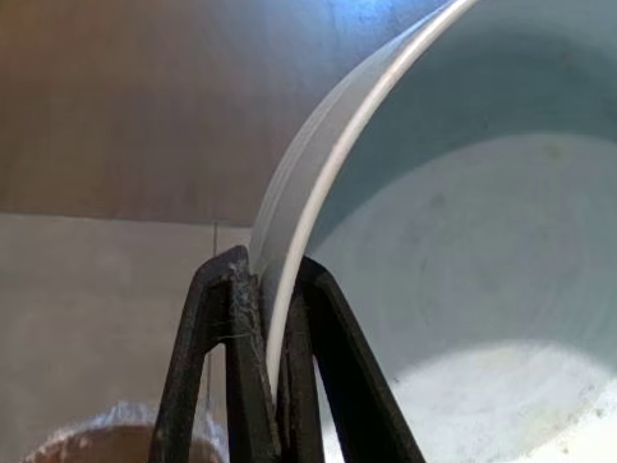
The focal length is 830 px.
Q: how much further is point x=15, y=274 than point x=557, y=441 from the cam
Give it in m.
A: Around 0.81 meters, I think.
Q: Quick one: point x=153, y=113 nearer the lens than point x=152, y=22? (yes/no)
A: Yes.
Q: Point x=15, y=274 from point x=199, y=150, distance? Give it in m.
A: My estimate is 0.36 meters.
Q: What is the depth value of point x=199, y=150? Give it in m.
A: Roughly 1.26 meters from the viewpoint.
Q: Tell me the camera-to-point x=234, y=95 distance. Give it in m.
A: Approximately 1.39 meters.
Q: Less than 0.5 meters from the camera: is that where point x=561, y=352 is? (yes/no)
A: Yes.
